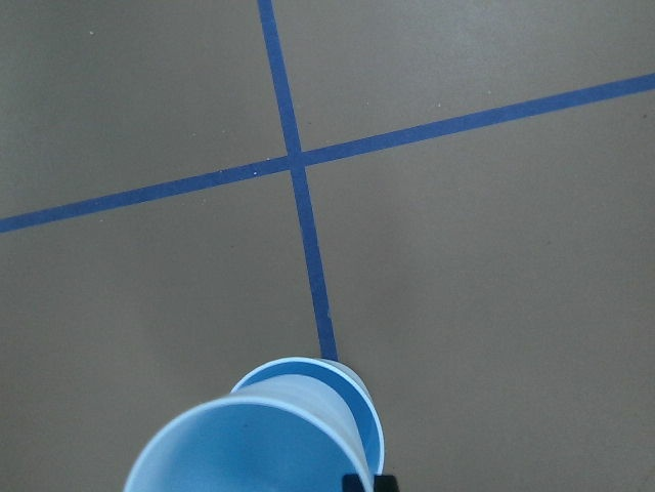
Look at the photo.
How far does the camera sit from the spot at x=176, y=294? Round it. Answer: Estimated at 31 centimetres.
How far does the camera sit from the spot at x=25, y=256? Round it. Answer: Estimated at 33 centimetres.
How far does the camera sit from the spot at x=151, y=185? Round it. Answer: Estimated at 32 centimetres.
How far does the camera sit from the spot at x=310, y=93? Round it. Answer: Estimated at 32 centimetres.
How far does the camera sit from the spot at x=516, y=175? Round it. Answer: Estimated at 29 centimetres.
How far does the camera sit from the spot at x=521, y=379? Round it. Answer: Estimated at 28 centimetres.
